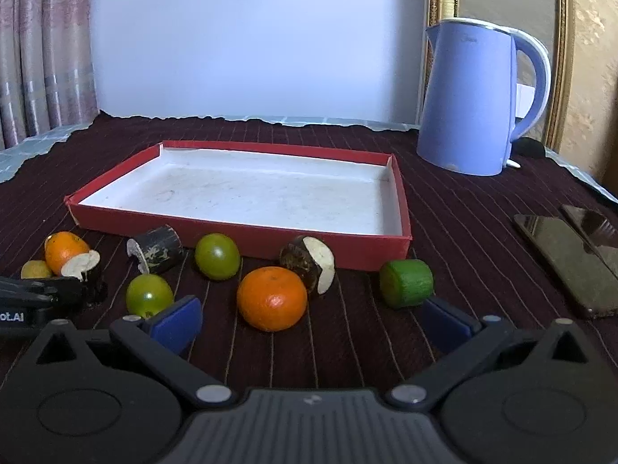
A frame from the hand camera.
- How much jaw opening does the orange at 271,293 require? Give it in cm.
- 4.1 cm
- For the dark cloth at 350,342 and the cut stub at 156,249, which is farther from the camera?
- the cut stub
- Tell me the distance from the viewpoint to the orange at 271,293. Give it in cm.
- 18.3 cm
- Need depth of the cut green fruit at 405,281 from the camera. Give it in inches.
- 7.9 in
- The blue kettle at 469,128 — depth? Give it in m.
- 0.424 m
